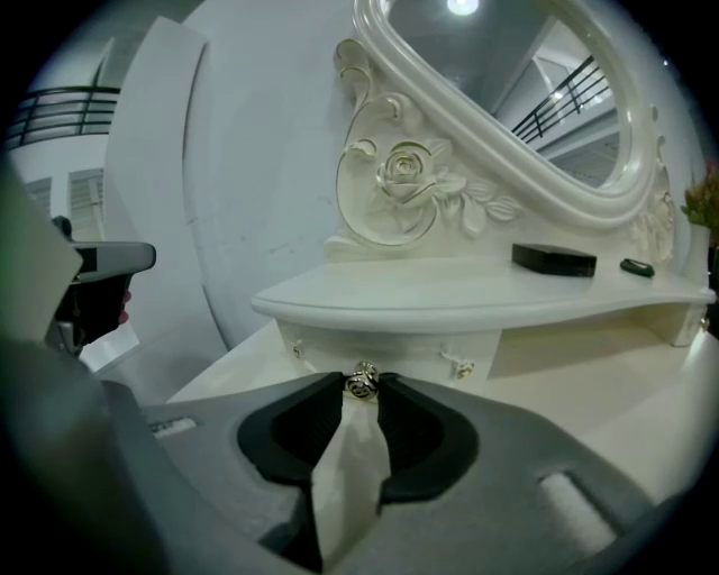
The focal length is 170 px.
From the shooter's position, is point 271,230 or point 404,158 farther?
point 271,230

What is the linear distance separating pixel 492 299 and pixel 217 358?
71.8 cm

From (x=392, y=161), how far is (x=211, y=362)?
0.718 meters

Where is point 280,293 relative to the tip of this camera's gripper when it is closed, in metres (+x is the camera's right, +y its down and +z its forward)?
(-0.054, -0.048, 0.015)

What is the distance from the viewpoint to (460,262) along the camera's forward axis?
161 millimetres

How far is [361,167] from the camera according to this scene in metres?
0.176

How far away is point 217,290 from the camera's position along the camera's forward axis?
415 mm

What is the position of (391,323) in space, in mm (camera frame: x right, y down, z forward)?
(14, 17, 75)

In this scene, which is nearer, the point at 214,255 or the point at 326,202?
the point at 326,202

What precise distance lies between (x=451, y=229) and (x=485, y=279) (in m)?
0.088

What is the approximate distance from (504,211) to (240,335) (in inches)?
25.53

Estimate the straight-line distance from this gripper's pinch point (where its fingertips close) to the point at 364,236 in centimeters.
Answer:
14.5

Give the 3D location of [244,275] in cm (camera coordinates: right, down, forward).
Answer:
(-27.2, -2.6, 35.3)

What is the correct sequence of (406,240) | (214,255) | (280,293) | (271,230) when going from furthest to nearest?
(214,255)
(271,230)
(406,240)
(280,293)

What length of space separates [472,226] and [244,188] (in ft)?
1.320

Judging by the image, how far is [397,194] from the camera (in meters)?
0.162

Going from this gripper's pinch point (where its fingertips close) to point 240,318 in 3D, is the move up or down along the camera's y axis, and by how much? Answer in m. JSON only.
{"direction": "down", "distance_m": 0.035}

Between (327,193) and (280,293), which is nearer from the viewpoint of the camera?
(280,293)

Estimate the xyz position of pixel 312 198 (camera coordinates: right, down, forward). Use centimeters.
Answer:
(-7.4, -14.0, 24.4)

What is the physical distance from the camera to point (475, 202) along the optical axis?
0.502 ft

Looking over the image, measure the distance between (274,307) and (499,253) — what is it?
23.1 centimetres

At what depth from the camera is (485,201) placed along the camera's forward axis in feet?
0.488

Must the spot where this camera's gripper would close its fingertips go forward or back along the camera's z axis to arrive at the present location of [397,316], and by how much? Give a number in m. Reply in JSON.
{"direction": "back", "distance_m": 0.032}

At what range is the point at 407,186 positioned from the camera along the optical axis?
152 millimetres

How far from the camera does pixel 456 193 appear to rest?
0.155m

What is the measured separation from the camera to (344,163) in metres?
0.174

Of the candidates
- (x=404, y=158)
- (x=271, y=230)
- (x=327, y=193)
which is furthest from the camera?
(x=271, y=230)
